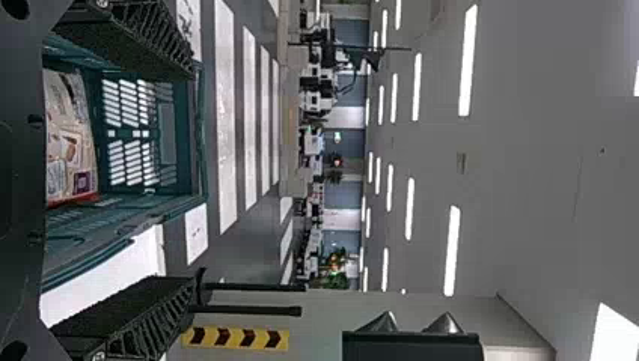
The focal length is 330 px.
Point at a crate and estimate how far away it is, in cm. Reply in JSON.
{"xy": [145, 113], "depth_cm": 47.3}
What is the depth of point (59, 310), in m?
0.422
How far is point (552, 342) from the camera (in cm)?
232.8
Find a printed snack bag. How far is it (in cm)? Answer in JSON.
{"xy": [71, 164], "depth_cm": 36.3}
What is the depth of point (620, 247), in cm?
179.7
